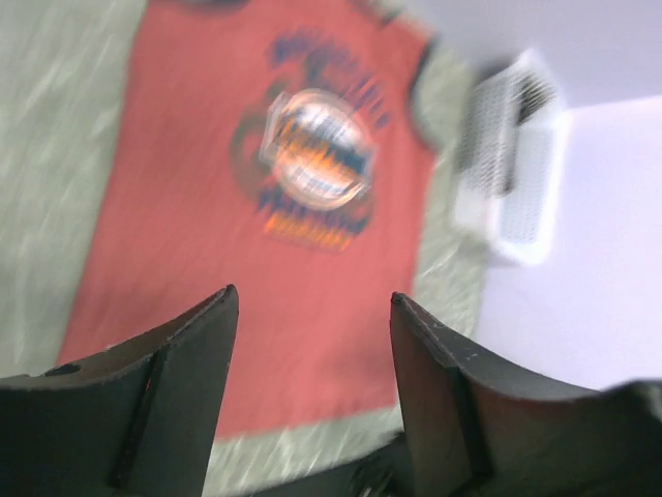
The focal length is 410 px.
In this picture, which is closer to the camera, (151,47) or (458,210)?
(151,47)

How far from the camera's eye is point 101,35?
0.34 m

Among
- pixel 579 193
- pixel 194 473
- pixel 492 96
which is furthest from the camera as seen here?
pixel 579 193

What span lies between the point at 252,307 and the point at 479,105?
569 millimetres

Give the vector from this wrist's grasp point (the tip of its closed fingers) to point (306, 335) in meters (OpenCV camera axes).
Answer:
(-0.024, 0.094, 0.385)

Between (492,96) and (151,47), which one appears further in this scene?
(492,96)

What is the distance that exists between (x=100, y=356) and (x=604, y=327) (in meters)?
0.89

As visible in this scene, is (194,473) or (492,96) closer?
(194,473)

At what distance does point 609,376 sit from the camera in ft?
2.43

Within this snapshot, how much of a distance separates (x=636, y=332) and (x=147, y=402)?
2.898ft

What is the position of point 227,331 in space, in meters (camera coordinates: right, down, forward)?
(-0.034, 0.027, 0.135)

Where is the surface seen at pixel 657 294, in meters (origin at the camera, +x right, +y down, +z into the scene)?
(0.583, 0.077, 0.712)

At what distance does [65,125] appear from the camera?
327mm

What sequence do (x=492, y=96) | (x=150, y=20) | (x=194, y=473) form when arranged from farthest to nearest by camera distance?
1. (x=492, y=96)
2. (x=150, y=20)
3. (x=194, y=473)

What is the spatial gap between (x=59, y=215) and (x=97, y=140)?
7.2cm

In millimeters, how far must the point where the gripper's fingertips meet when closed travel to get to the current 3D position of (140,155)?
296

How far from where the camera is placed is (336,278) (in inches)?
22.16

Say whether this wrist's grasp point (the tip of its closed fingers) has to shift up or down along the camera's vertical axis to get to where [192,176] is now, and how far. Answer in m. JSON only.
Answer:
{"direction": "up", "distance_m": 0.092}

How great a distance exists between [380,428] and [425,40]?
63.6cm

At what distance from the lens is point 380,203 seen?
2.024 ft

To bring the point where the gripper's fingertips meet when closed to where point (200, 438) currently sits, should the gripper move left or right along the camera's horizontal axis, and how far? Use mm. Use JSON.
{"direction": "left", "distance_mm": 29}

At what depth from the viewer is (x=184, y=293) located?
0.41 m

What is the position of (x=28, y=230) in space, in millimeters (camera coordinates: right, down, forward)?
(-238, -16, 317)

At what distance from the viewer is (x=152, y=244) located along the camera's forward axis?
1.258 feet

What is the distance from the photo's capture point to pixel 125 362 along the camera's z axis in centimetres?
8.0

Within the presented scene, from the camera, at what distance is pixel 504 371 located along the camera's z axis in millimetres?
78

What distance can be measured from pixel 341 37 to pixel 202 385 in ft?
1.72
